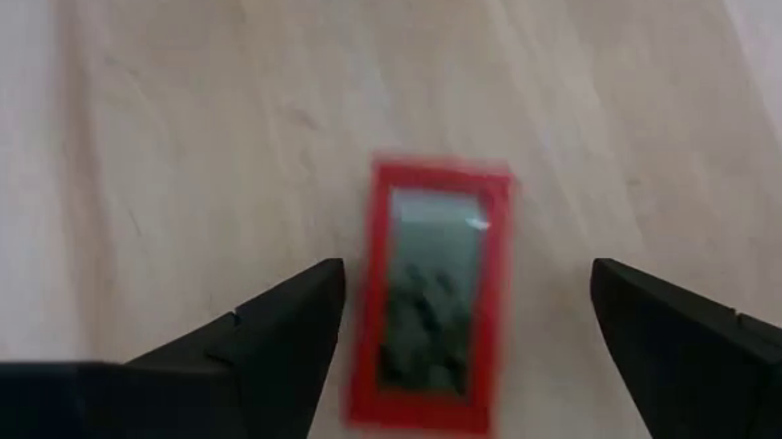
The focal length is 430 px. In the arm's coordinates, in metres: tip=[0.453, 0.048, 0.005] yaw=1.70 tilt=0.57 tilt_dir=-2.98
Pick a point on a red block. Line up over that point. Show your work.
Red block: pixel (430, 292)
Where the gripper would land: (465, 274)
Gap right in the picture ~ -0.010 m
Gap up in the picture ~ -0.004 m
Picture right, in the arm's axes = (cos(yaw), sin(yaw)) = (cos(1.70), sin(1.70)) = (-0.129, 0.992)
Picture up, in the arm's axes = (-sin(yaw), cos(yaw)) = (-0.992, -0.129)
Move = gap right * picture right + gap up * picture up = -0.010 * (-0.129, 0.992) + (-0.004) * (-0.992, -0.129) = (0.005, -0.009) m
New position = tip + move = (0.453, 0.048) + (0.005, -0.009) = (0.458, 0.039) m
Distance to move = sqrt(0.005**2 + (-0.009)**2) = 0.010 m
Lined up before moving (within 0.02 m)? 0.010 < 0.02, so yes
